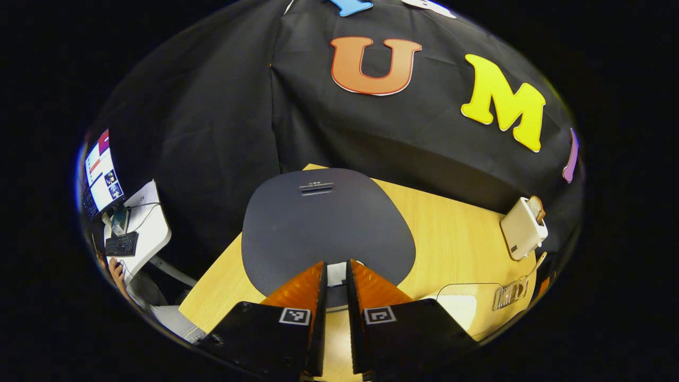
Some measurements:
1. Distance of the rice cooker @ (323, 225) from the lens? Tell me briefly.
It's about 7.7 in away.
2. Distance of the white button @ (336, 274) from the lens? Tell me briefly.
5.3 in from the camera.
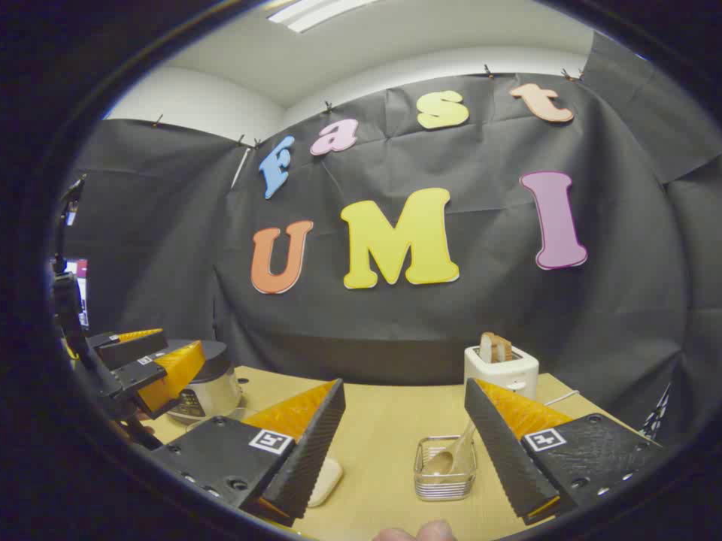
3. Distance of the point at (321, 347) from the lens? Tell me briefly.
It's about 31.2 in away.
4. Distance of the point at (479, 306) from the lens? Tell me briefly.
23.4 in from the camera.
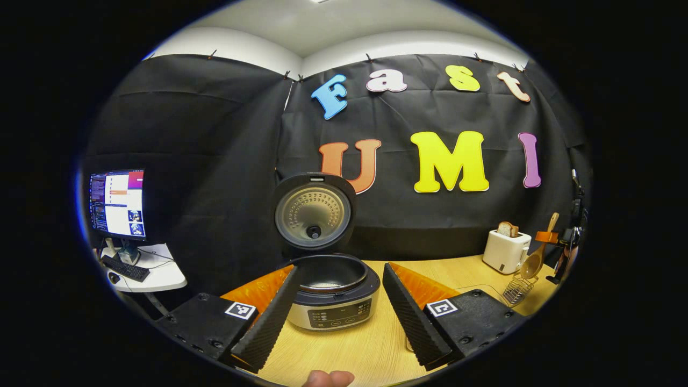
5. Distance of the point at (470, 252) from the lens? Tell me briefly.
It's about 22.1 in away.
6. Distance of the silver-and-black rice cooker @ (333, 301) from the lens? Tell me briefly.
9.3 in from the camera.
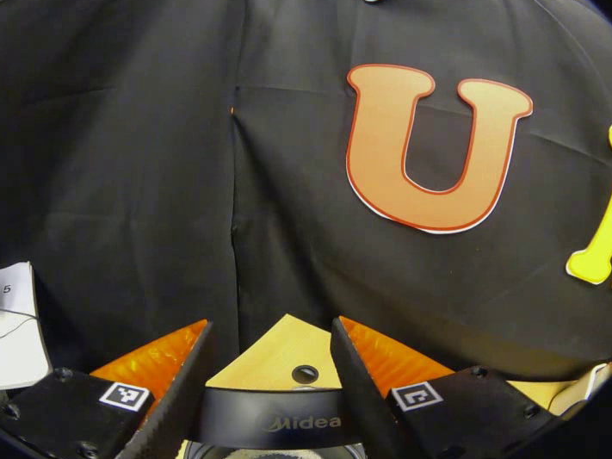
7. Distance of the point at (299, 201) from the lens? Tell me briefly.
It's about 21.8 in away.
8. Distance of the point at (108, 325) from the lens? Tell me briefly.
26.5 in from the camera.
